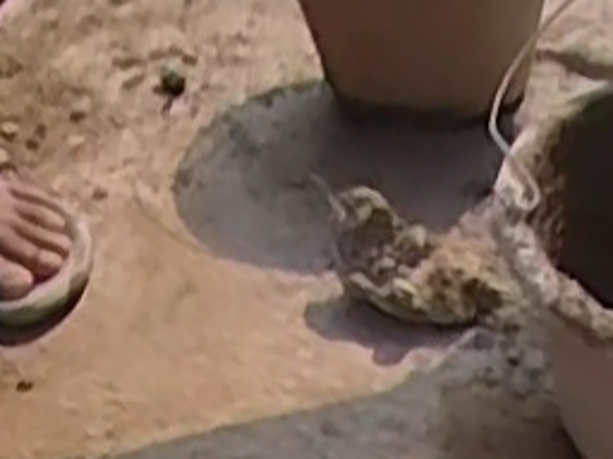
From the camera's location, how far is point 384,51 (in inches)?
37.50

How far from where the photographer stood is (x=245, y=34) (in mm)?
1173

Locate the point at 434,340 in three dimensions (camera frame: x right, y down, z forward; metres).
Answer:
(0.080, 0.069, 0.835)

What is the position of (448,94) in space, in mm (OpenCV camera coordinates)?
(104, -99, 974)

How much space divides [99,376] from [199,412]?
0.233ft

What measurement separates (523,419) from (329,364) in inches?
5.09

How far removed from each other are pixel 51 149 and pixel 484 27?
34.9cm

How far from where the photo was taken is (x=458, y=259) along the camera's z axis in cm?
83.8

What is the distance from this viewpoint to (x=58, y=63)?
3.823ft

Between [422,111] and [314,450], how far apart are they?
0.304 meters

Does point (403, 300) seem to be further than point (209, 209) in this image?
No

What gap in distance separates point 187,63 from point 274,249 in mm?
283

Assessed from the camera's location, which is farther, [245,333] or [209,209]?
[209,209]

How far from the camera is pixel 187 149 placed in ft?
3.396

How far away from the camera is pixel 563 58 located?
3.480 ft

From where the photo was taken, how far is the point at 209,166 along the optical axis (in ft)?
3.316

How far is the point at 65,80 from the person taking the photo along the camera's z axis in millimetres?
1132

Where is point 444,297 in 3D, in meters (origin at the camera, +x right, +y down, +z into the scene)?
(0.085, 0.042, 0.832)

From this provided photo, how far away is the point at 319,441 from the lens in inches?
30.72

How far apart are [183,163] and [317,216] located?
0.459ft
